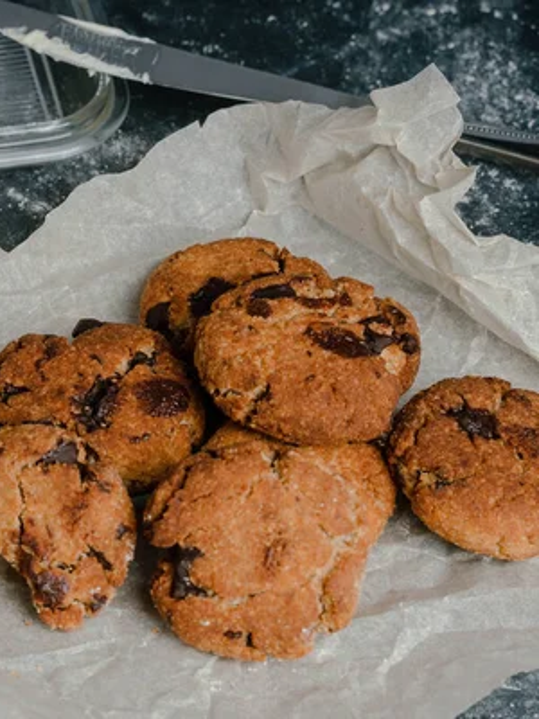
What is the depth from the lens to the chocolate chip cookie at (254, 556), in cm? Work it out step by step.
Edges: (143, 512), (393, 512)
Real size parallel to the image plane ≈ 7.0 cm
Apparent size = 393 - 143 = 250 px
Focal length ≈ 2480 px
Depth = focal length · real size / apparent size = 2480 · 7.0 / 250 = 69.4 cm
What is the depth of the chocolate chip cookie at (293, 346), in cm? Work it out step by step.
Edges: (192, 357), (421, 357)
Real size parallel to the image plane ≈ 6.7 cm
Apparent size = 421 - 192 = 229 px
Depth = focal length · real size / apparent size = 2480 · 6.7 / 229 = 72.6 cm
